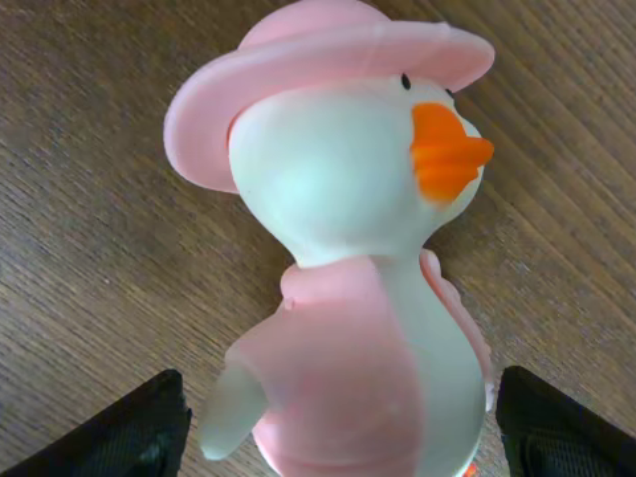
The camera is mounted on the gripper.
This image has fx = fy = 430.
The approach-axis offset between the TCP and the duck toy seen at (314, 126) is 0.8 centimetres.
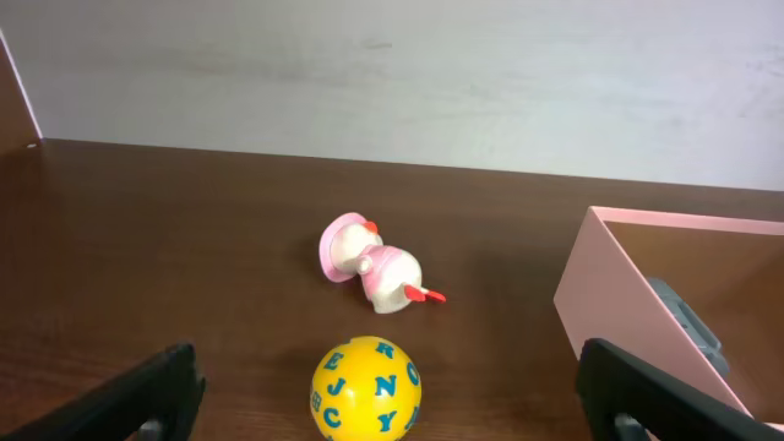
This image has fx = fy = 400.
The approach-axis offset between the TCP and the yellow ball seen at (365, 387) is 8.8 centimetres.
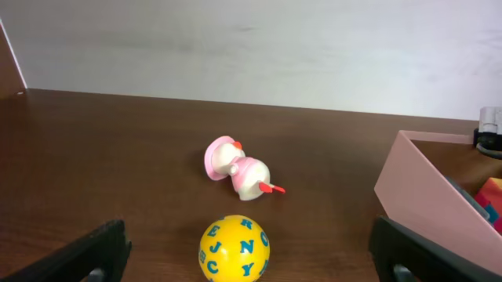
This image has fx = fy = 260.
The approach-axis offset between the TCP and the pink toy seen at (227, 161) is 23.1 centimetres.
